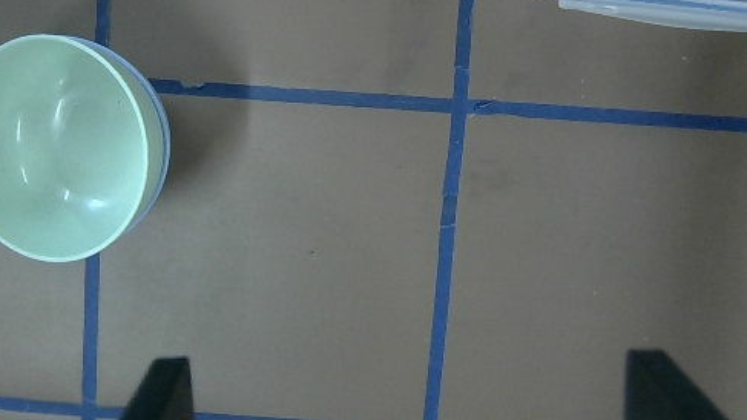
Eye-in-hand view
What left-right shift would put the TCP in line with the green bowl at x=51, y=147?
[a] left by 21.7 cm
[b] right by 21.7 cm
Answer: a
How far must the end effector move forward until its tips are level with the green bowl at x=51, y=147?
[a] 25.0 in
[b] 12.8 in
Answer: b
